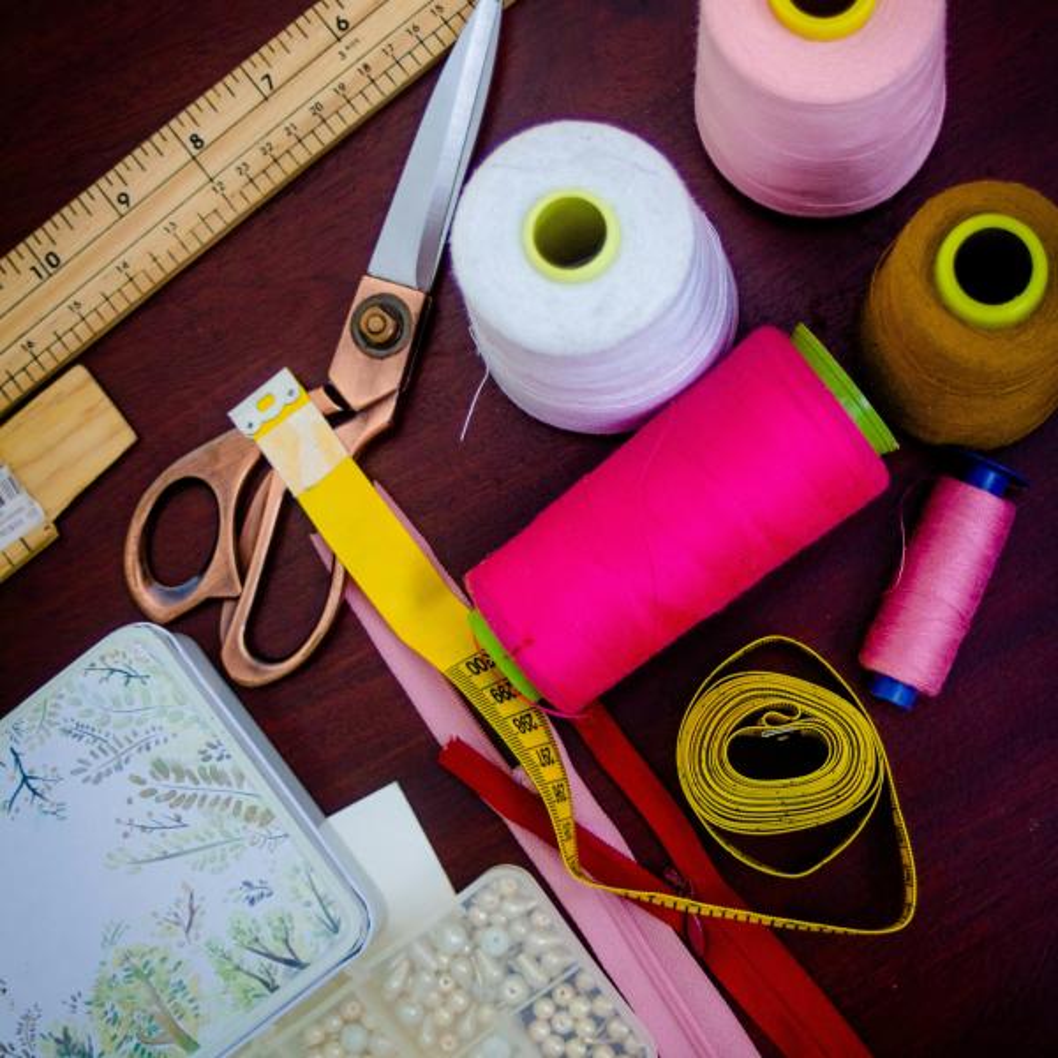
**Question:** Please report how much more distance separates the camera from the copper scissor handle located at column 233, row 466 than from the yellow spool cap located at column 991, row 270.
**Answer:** 6.2 cm

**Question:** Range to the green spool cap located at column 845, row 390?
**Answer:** 40.9 cm

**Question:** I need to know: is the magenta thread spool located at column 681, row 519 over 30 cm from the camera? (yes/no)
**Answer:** yes

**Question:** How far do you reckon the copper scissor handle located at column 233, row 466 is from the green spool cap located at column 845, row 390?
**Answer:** 17.0 cm

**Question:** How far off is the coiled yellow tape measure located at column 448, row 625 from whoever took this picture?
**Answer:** 45.8 cm

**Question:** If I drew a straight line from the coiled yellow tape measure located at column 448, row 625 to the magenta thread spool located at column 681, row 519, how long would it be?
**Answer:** 8.3 cm

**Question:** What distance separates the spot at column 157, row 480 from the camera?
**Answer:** 47.2 cm

